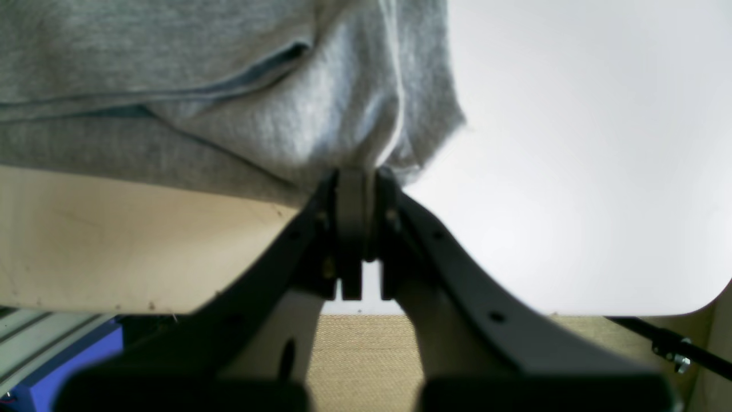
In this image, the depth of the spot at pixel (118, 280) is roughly 14.3cm.
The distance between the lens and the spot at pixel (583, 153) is 16.5cm.
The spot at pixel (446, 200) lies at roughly 15.8cm from the camera.
